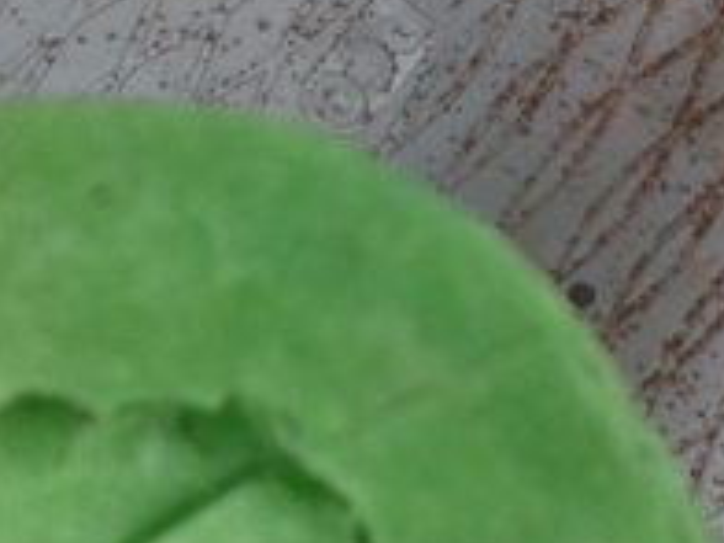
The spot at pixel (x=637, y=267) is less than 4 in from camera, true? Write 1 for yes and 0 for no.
0
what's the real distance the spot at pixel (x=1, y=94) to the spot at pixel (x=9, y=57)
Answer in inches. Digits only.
0.2
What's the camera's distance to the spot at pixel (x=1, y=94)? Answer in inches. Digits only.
6.3
